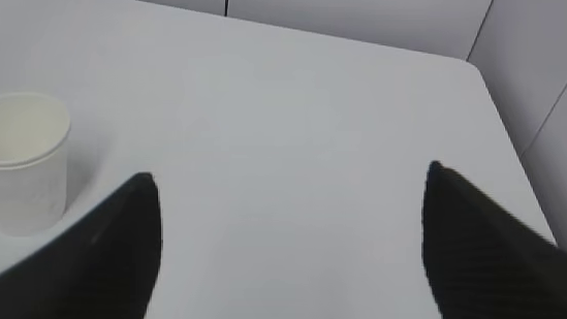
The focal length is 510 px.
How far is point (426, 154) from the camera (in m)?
0.555
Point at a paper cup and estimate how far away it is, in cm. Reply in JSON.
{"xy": [17, 132], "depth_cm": 39.2}
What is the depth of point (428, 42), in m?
0.783
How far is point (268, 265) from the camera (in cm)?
40.8
